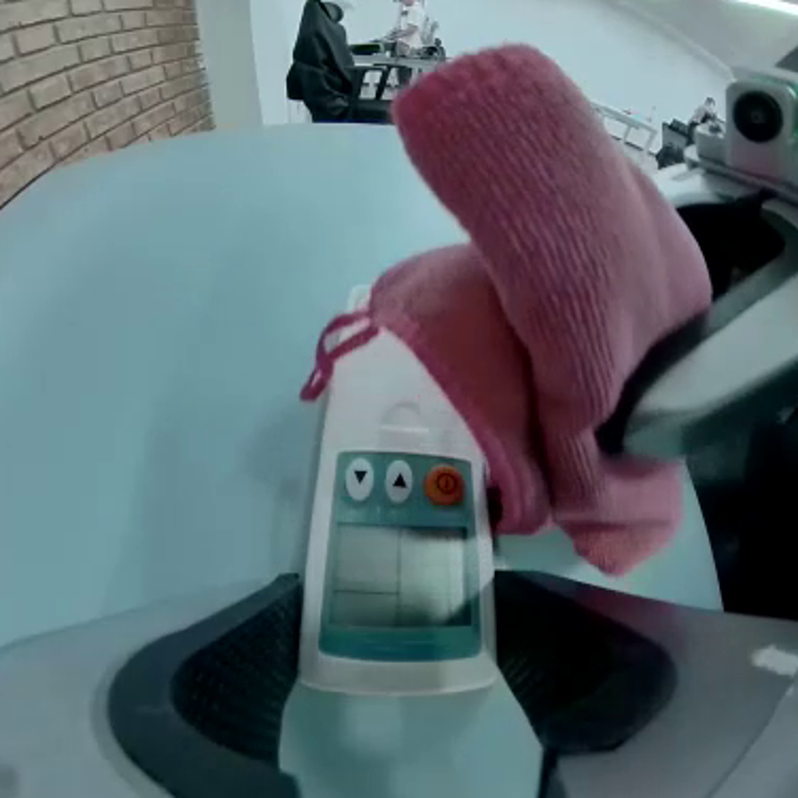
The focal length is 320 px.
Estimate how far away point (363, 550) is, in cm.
9.4
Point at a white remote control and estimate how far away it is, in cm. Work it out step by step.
Pixel: (391, 546)
Opposite edges: (310, 513), (489, 513)
Apparent size = 489 - 310 = 179 px
Actual size ~ 5.8 cm
Depth = focal length * actual size / apparent size = 320 * 5.8 / 179 = 10.4 cm
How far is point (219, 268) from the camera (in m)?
0.175
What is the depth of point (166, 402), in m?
0.128
